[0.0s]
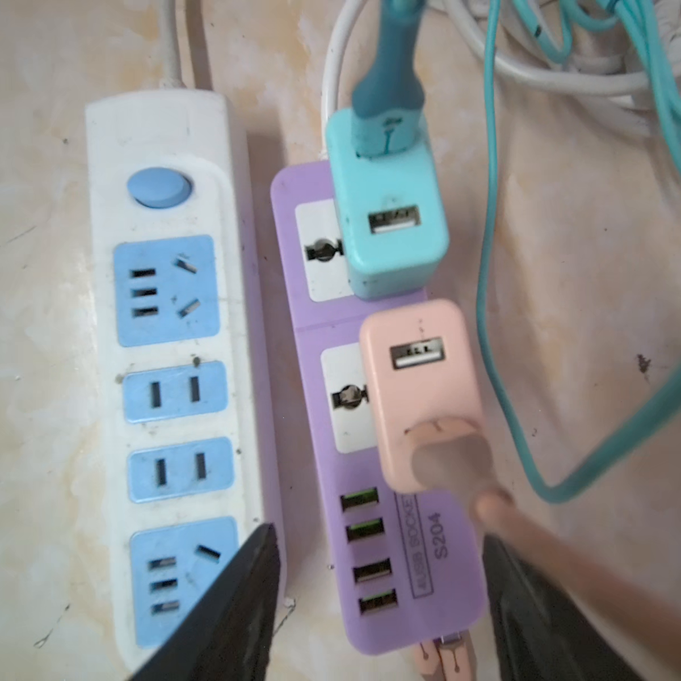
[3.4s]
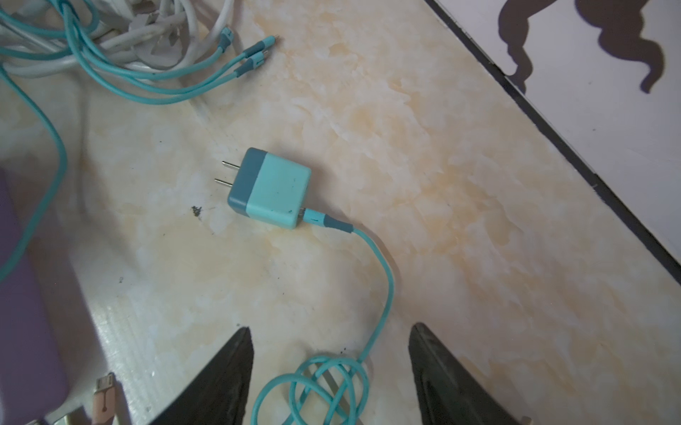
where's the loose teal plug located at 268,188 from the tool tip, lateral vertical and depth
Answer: In the end effector's own frame, reaching the loose teal plug located at 268,188 takes a move of 1.5 inches left, 1.0 inches up and 3.2 inches forward.
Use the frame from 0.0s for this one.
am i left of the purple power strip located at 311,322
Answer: No.
